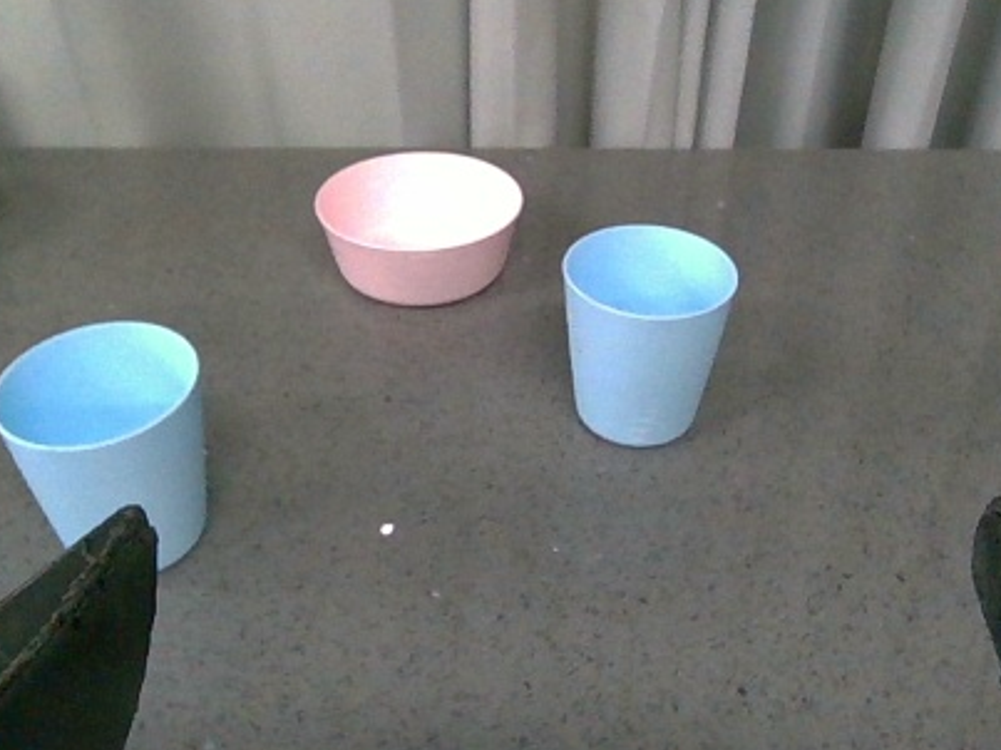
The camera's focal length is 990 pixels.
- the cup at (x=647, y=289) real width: 6.7 centimeters
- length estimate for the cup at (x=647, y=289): 10.3 centimeters
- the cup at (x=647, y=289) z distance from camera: 47.9 centimeters
